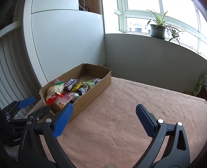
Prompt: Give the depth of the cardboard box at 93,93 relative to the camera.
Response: approx. 24.0 centimeters

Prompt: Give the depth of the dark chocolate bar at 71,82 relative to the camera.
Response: approx. 25.5 centimeters

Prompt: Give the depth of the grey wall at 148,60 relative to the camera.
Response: approx. 60.8 centimeters

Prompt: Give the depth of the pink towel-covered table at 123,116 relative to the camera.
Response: approx. 20.6 centimeters

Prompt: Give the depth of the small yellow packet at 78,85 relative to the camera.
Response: approx. 25.8 centimeters

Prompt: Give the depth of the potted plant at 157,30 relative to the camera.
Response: approx. 42.9 centimeters

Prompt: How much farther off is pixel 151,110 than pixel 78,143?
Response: approx. 6.1 centimeters

